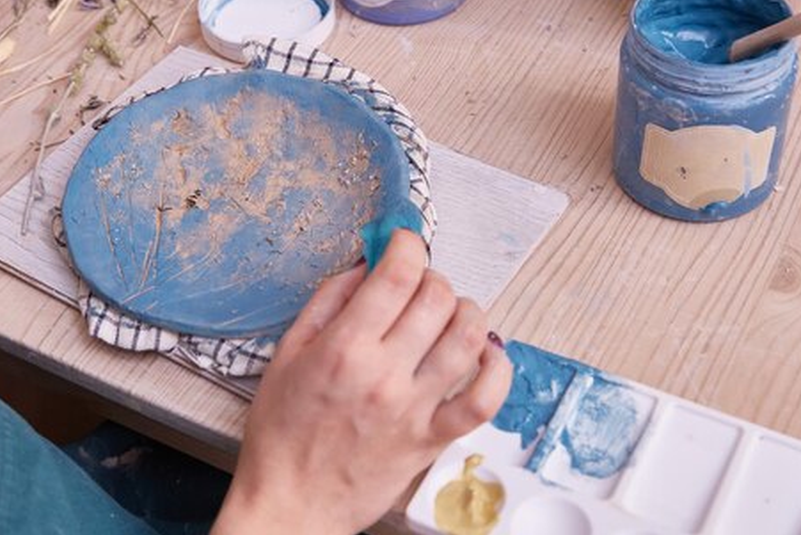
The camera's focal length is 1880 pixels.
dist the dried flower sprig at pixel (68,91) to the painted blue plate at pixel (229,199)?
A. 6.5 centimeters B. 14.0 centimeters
B. 14.0 centimeters
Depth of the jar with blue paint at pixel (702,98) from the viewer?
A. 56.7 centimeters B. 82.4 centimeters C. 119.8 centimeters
B. 82.4 centimeters
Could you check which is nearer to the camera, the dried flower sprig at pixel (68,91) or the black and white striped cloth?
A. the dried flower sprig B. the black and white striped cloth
B. the black and white striped cloth
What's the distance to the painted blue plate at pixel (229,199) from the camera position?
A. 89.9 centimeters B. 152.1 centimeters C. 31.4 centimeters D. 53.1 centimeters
A. 89.9 centimeters
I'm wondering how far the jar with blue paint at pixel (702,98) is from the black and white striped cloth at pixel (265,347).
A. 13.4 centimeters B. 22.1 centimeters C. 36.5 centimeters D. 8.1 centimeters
B. 22.1 centimeters
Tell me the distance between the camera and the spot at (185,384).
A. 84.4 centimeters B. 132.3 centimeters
A. 84.4 centimeters
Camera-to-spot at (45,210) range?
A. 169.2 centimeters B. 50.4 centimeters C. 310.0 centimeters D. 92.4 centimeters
D. 92.4 centimeters
